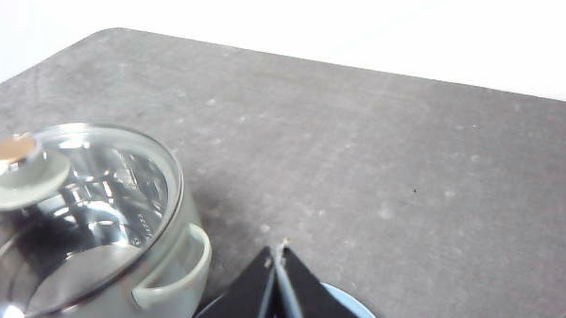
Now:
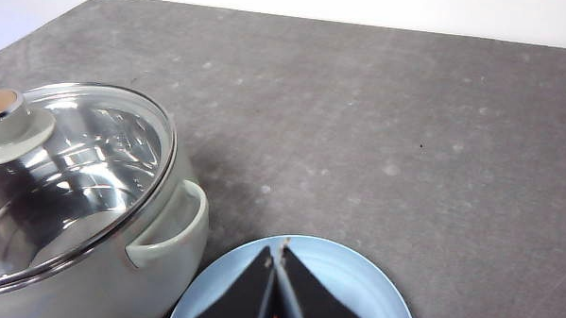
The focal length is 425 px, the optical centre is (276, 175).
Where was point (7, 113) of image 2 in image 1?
[26, 159]
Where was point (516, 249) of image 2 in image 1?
[504, 298]
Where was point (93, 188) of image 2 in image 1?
[98, 222]
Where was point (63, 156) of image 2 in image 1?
[71, 190]
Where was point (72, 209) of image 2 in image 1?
[77, 242]
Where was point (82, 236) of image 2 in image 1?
[87, 272]
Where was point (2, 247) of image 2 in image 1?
[8, 280]
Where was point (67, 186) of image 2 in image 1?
[73, 220]
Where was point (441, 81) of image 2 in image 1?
[435, 127]
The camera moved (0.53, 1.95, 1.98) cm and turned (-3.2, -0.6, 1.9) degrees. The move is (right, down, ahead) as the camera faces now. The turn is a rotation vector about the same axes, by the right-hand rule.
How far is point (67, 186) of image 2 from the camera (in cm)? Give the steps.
Same point in image 1: (73, 220)
Lens distortion: small
Without the rotation = (73, 220) rotated by (3.2, 0.6, -1.9) degrees = (81, 203)
Shift in y = 203 - 186 = 17 px
Pixels from centre = 203 - 175 = 28 px
Depth = (focal length * move down - pixels from centre * move ahead) / shift = (425 * 1.95 - 28 * 1.98) / 17 = (828.75 - 55.44) / 17 = 773.31 / 17 = 45.5 cm
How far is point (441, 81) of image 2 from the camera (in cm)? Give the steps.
Same point in image 1: (435, 127)
Lens distortion: small
Without the rotation = (435, 127) rotated by (3.2, 0.6, -1.9) degrees = (439, 97)
Shift in y = 97 - 81 = 16 px
Pixels from centre = 97 - 175 = -78 px
Depth = (focal length * move down - pixels from centre * move ahead) / shift = (425 * 1.95 - (-78) * 1.98) / 16 = (828.75 - (-154.44)) / 16 = 983.19 / 16 = 61.4 cm
